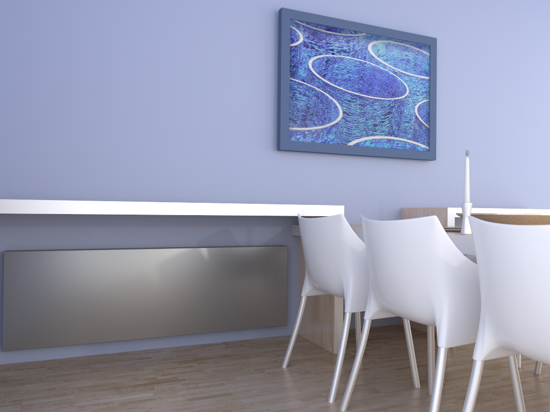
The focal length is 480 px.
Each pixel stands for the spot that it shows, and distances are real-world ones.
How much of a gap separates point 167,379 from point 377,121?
2131mm

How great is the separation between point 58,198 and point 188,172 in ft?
2.36

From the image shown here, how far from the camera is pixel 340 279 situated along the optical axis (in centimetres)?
212

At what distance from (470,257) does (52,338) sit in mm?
2454

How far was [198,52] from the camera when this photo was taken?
9.41ft

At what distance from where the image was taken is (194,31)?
286 cm

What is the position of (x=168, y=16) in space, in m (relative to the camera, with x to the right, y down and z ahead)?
(-0.63, -1.12, 2.80)

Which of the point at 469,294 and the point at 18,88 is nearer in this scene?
the point at 469,294

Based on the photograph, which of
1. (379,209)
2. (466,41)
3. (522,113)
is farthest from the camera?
(522,113)

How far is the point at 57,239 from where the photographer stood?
2553mm

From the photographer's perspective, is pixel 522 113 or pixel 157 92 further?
pixel 522 113

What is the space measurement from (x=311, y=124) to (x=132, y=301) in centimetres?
154

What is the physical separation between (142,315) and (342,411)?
4.16 ft

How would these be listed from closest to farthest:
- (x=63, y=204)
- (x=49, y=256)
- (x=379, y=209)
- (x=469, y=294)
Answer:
(x=469, y=294) < (x=63, y=204) < (x=49, y=256) < (x=379, y=209)

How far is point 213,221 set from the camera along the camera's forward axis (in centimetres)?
290

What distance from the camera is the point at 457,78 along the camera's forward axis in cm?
368

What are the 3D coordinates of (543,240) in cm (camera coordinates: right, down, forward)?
(64, 8, 113)

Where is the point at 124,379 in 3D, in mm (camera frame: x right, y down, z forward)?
(-707, 819, 2245)

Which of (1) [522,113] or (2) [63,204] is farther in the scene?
(1) [522,113]

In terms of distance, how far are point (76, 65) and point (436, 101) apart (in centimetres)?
244

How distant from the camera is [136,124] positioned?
2.72 meters

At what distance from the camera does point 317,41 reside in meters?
3.11

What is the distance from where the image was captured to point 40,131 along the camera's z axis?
2.52 meters
